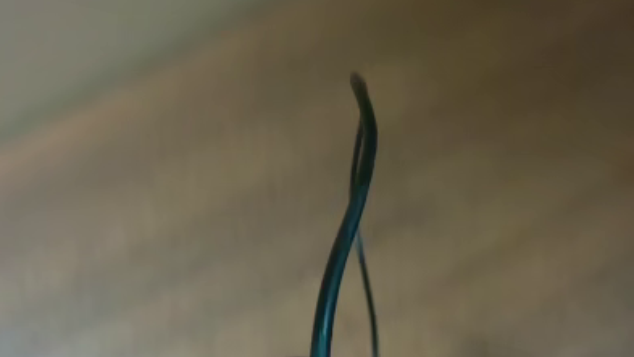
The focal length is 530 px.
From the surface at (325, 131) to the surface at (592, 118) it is 22.4 centimeters.
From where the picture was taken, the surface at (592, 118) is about 43.2 centimeters away.
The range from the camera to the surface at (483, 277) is 38.3 centimeters.
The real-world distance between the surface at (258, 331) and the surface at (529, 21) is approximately 37.0 centimeters.
